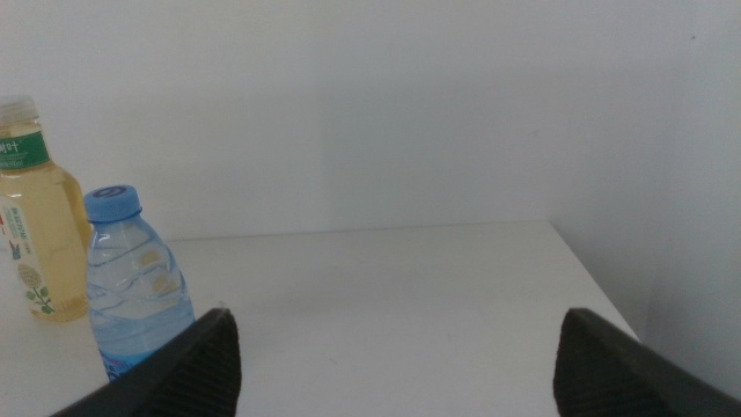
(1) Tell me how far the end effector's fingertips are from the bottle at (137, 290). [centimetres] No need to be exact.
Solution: 27 cm
